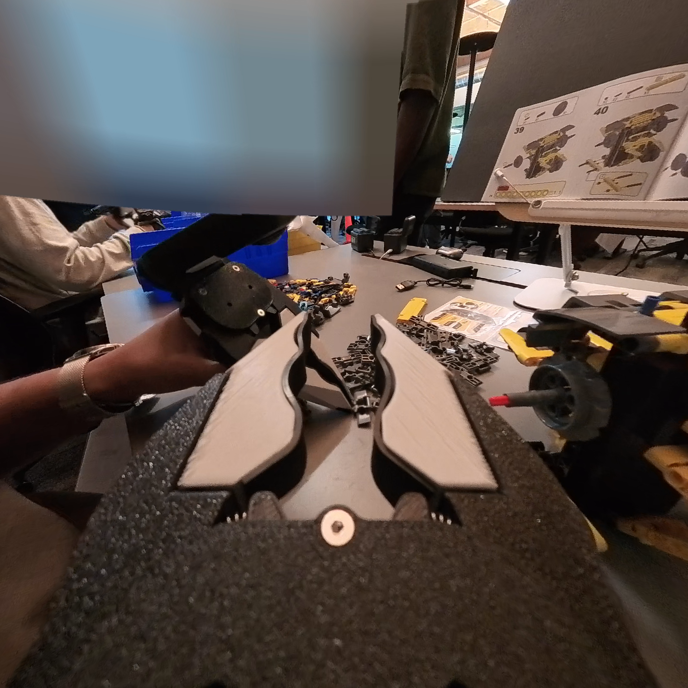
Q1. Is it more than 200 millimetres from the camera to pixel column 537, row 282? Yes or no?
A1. Yes.

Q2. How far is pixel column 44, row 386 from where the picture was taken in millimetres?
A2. It's about 222 millimetres away.

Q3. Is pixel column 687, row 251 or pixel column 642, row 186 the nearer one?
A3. I'd say pixel column 642, row 186.

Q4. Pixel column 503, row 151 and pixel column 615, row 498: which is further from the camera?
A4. Pixel column 503, row 151.

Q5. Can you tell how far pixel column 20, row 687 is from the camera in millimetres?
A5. Looks like 39 millimetres.

